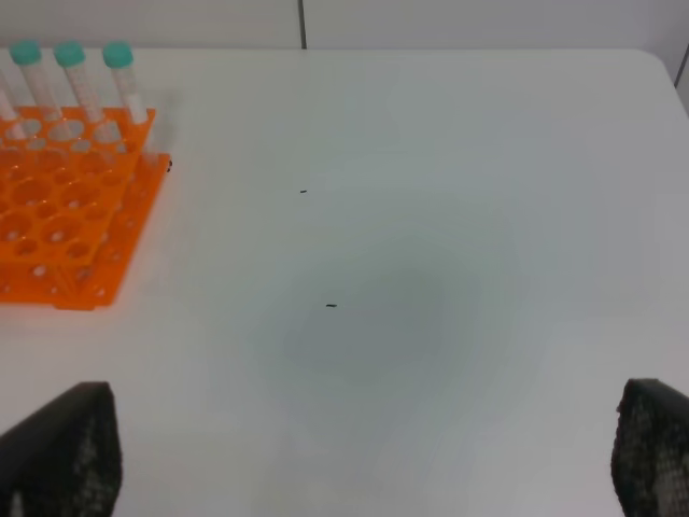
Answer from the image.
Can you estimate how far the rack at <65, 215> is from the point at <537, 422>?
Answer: Around 345 mm
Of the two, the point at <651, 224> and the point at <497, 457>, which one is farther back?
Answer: The point at <651, 224>
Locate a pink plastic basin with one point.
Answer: Pink plastic basin not visible
